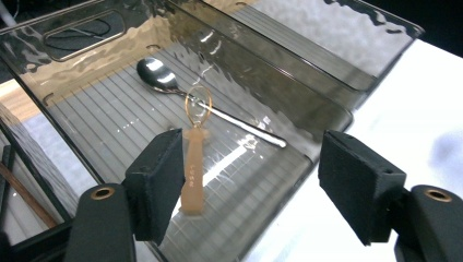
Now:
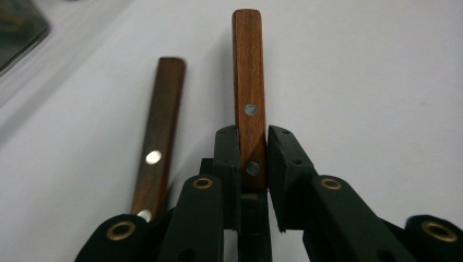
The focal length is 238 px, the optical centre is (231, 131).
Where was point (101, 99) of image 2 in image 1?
out of view
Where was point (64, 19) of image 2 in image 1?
out of view
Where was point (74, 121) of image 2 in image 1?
out of view
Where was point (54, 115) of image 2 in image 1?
out of view
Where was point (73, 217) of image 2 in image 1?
out of view
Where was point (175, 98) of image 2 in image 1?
out of view
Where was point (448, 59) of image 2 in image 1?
out of view
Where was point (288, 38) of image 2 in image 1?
out of view
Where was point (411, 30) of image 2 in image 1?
out of view
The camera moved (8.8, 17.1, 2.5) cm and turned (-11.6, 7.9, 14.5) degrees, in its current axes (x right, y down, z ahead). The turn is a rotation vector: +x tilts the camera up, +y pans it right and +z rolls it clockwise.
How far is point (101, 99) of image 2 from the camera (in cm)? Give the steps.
Match in image 1: out of view, so can't triangulate
Estimated depth ≈ 13.1 cm
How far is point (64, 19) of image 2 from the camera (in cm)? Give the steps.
Match in image 1: out of view, so can't triangulate
Estimated depth ≈ 15.2 cm
